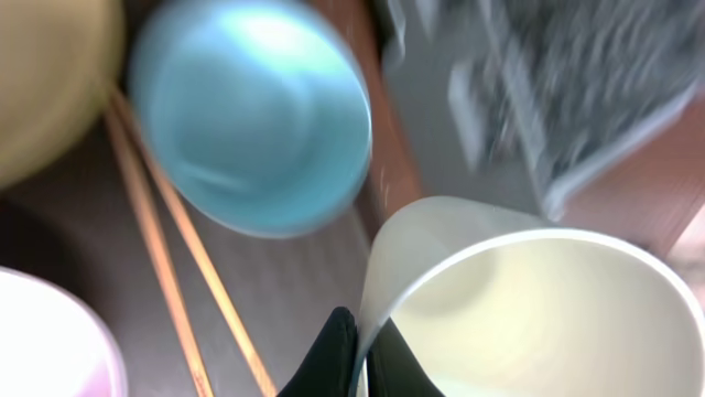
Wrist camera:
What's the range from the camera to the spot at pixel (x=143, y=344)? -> 189 mm
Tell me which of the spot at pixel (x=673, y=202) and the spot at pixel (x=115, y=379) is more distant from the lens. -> the spot at pixel (x=673, y=202)
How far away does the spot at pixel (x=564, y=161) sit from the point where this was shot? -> 214 mm
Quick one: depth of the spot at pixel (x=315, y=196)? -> 205 mm
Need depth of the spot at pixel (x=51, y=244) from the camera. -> 172 mm
